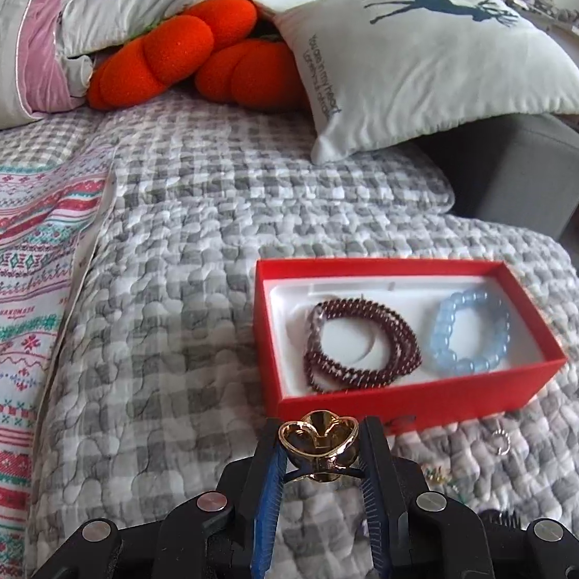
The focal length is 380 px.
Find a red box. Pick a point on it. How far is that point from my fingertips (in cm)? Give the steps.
Where the fingertips would meet: at (325, 423), depth: about 13.1 cm
Red box: at (465, 397), depth: about 20.2 cm
Forward = object depth - fingertip depth = 20.2 - 13.1 = 7.1 cm
Right of the fingertips: about 7.8 cm
Down from the fingertips: about 0.7 cm
Distance = sqrt(forward^2 + right^2 + down^2) = sqrt(7.1^2 + 7.8^2 + 0.7^2) = 10.6 cm
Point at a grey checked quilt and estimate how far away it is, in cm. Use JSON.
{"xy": [157, 395], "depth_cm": 20.7}
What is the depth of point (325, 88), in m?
0.41
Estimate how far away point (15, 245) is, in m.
0.30
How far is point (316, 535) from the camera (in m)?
0.17
